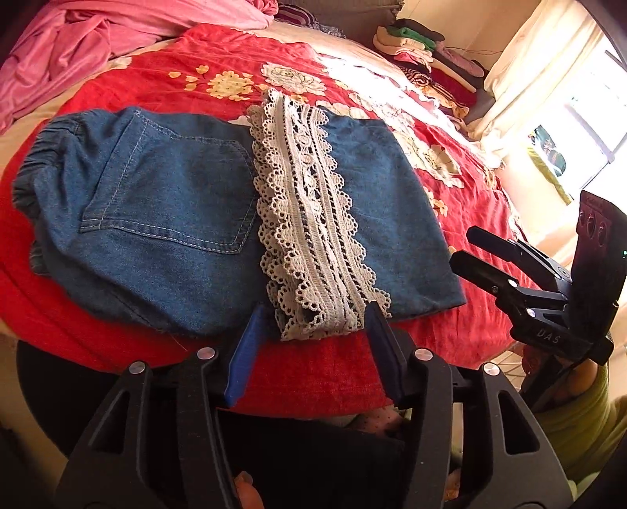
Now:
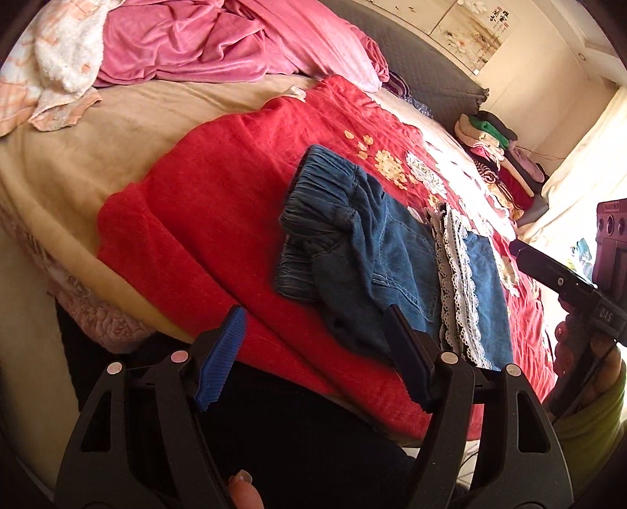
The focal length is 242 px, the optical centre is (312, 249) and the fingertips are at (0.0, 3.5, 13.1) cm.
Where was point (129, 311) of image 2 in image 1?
out of view
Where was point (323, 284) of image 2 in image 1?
[43, 254]
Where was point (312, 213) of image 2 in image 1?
[19, 193]
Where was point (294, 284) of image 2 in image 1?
[37, 262]
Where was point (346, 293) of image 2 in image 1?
[51, 257]
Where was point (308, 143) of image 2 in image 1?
[117, 105]
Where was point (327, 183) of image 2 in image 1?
[36, 154]
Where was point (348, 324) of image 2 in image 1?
[68, 290]
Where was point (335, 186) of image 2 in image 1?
[43, 152]
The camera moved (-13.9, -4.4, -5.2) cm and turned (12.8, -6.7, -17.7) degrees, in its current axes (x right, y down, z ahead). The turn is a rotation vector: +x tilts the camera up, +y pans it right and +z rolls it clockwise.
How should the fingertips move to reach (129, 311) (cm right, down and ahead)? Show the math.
Match in image 1: out of view, so can't triangulate
Estimated depth ≈ 11.3 cm
Right of the camera ≈ -11.2 cm
Down from the camera ≈ 3.8 cm
From the fingertips = (right, down, depth) − fingertips = (-11.2, 3.8, 11.3) − (0.0, 3.5, 13.1) = (-11.2, 0.3, -1.8) cm
Would the fingertips close on that exact spot? no
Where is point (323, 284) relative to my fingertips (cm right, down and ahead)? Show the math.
Match in image 1: (43, 254)
Lens distortion: too large to triangulate
Estimated depth ≈ 13.7 cm
Right of the camera = (x − centre x) × depth / focal length = (323 − 312) × 13.7 / 242 = 0.6 cm
Down from the camera = (y − centre y) × depth / focal length = (284 − 249) × 13.7 / 242 = 2.0 cm
From the fingertips = (right, down, depth) − fingertips = (0.6, 2.0, 13.7) − (0.0, 3.5, 13.1) = (0.6, -1.5, 0.6) cm
Would the fingertips close on that exact spot? maybe
